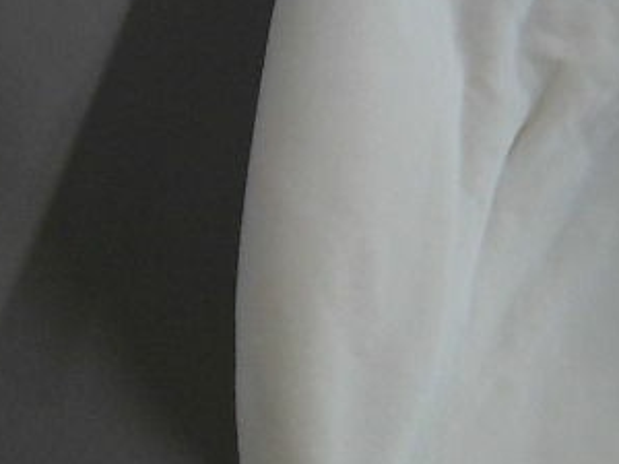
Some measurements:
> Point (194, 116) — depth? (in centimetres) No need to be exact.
About 21 centimetres.
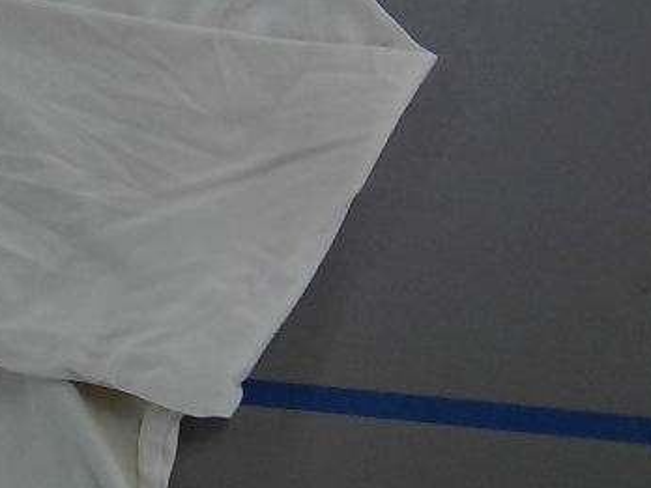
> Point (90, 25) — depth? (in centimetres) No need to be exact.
About 33 centimetres.
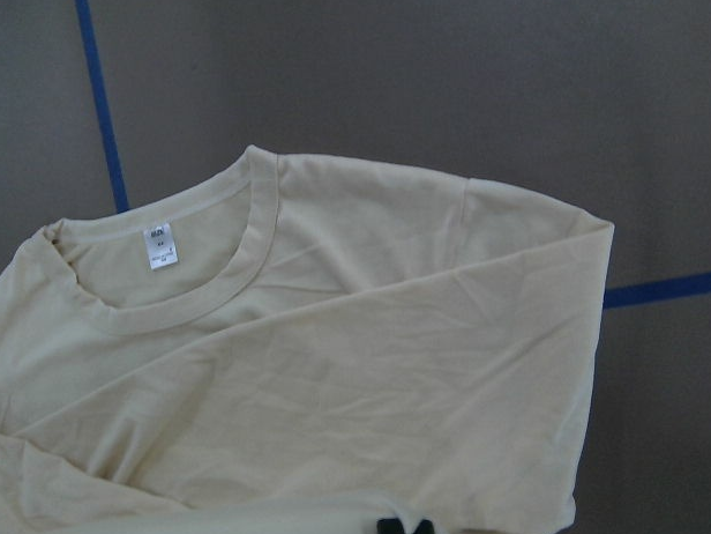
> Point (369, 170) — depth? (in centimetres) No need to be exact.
About 31 centimetres.
